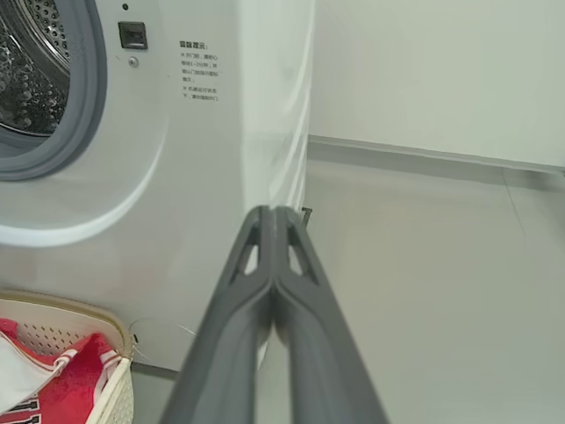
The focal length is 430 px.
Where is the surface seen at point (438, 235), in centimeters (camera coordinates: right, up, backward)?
(30.4, -4.5, -88.4)

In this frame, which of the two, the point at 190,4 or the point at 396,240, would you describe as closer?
the point at 190,4

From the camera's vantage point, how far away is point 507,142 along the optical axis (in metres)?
0.957

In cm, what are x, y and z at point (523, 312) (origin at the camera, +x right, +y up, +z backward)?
(38.6, -16.2, -73.5)

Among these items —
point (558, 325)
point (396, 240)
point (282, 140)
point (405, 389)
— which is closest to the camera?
point (282, 140)

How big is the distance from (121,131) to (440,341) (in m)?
0.555

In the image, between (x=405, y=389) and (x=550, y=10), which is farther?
(x=550, y=10)

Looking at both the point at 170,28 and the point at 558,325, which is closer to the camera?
the point at 170,28

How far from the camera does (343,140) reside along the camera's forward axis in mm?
1031

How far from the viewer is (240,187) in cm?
37.2

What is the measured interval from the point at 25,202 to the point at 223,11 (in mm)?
323

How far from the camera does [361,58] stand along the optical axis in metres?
0.900

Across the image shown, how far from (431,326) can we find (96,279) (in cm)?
50.3

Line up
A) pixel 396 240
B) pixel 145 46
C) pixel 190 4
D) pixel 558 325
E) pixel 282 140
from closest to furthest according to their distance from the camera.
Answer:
pixel 190 4 → pixel 145 46 → pixel 282 140 → pixel 558 325 → pixel 396 240

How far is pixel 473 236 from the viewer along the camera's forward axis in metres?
0.885

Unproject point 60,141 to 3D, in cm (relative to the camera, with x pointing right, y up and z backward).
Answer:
(-20.9, 6.6, -39.1)

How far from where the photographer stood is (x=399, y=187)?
1.016 m

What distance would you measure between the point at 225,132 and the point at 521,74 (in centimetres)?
76.2

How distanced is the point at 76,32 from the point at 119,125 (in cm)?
8.6

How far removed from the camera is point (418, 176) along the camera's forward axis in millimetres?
1055

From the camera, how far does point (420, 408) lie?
0.594 meters

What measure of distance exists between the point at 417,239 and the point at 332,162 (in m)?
0.312

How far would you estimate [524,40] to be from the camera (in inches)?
32.29
